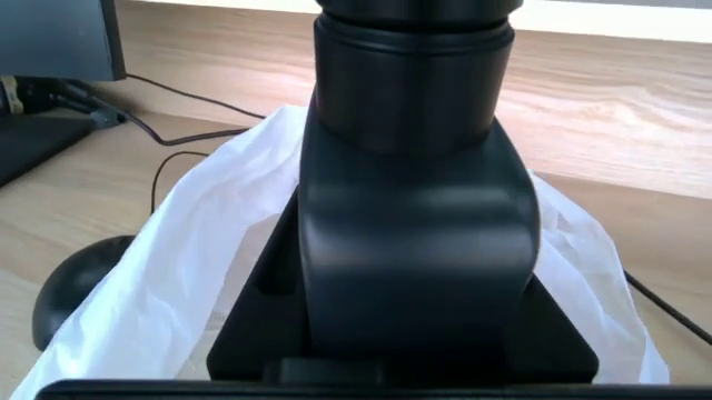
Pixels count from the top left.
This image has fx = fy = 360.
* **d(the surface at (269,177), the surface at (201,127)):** 28.2 centimeters
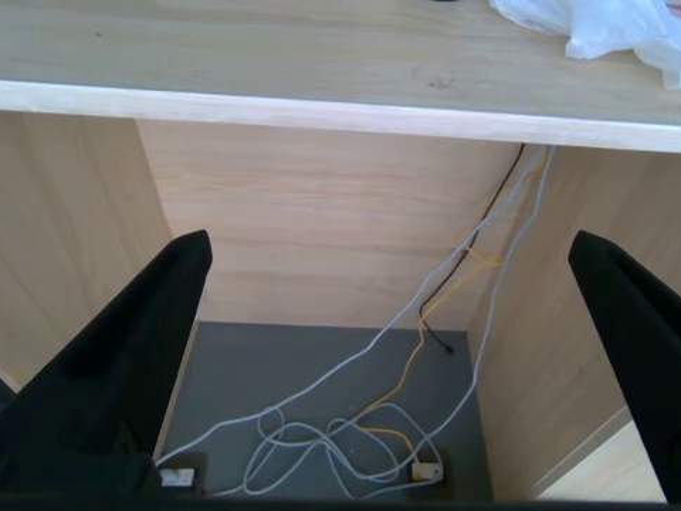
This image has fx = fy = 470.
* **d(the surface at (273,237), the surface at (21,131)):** 53.4 centimeters
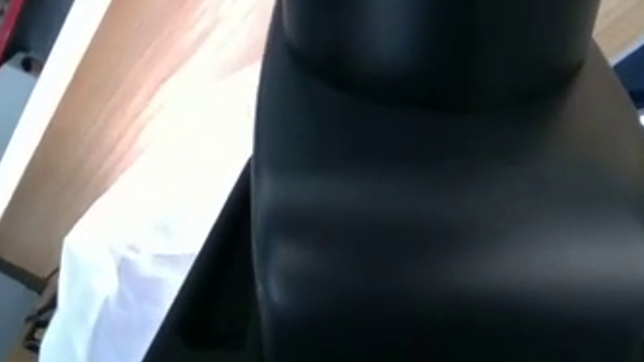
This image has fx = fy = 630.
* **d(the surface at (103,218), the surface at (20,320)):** 25.4 centimeters
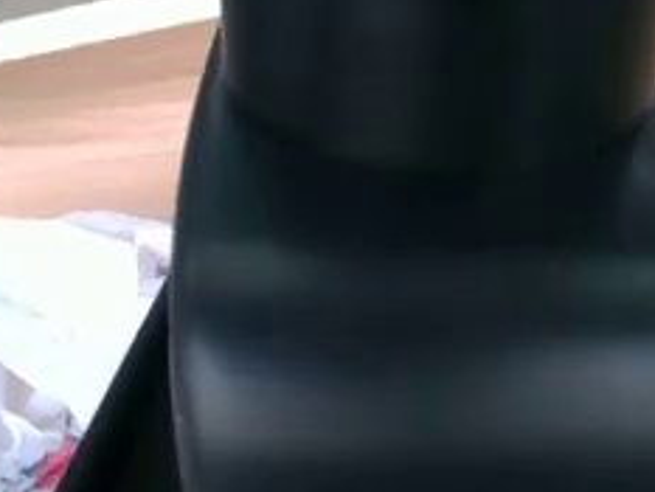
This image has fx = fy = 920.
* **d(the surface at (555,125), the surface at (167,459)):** 4.8 centimeters
